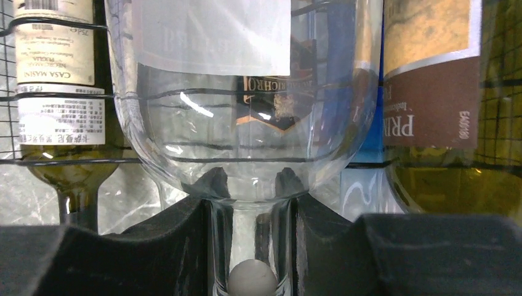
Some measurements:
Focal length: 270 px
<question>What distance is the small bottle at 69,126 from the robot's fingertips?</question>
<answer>~158 millimetres</answer>
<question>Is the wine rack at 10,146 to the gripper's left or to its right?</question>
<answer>Left</answer>
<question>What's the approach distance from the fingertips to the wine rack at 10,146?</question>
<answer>~111 millimetres</answer>
